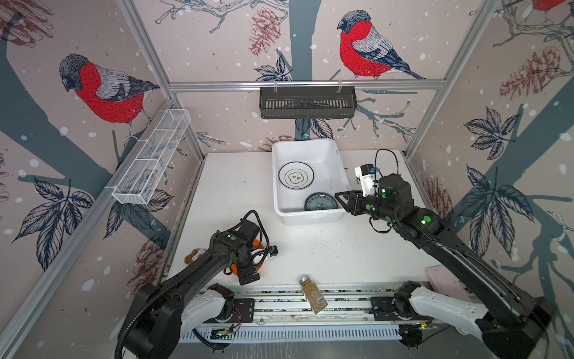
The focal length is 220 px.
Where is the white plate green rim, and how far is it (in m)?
(293, 175), 1.111 m
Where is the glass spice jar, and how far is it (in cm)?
(317, 302), 72.3 cm
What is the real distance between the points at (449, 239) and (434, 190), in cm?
68.0
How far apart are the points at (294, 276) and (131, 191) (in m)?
0.632
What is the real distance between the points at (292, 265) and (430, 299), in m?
0.458
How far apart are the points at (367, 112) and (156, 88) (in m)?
0.960
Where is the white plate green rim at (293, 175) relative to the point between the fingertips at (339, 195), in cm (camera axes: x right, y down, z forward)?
-14.9, -6.0, 40.0
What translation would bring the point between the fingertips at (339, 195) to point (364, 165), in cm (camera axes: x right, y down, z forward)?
5.5, -9.4, -8.9
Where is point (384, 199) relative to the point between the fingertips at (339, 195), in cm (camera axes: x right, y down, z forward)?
7.5, -0.8, -17.4
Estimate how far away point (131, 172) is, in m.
0.704
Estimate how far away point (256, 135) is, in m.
1.191
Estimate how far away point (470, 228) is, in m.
0.829
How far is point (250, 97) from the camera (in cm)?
102.1
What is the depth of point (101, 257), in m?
0.640
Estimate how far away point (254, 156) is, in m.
1.242
